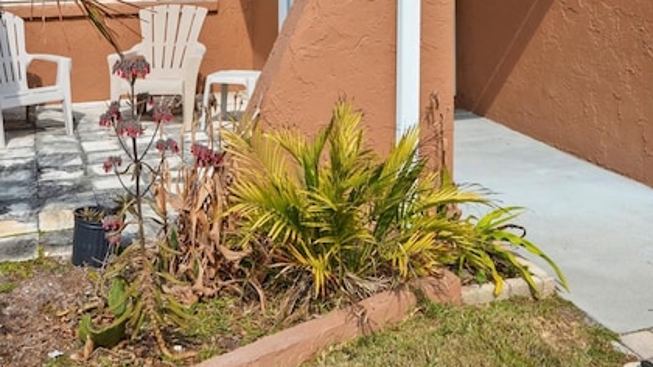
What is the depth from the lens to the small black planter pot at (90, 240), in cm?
397.5
